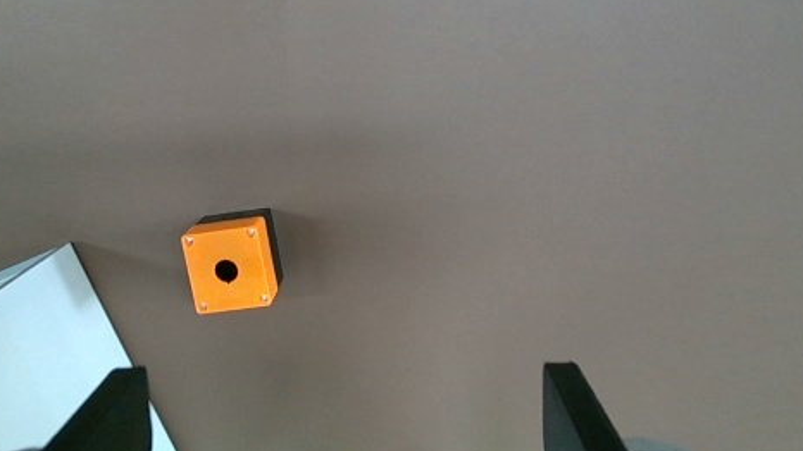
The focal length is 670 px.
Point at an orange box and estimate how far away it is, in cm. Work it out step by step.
Position in the image: (233, 259)
Edge pixels: (188, 270), (278, 254)
Size in the image = √((278 - 188)² + (270 - 254)²) = 91 px
Real size ≈ 8.3 cm
Depth = focal length · real size / size in the image = 670 · 8.3 / 91 = 61.1 cm
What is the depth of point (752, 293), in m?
0.658
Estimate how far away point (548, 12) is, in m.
0.622
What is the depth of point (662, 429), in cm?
68.7
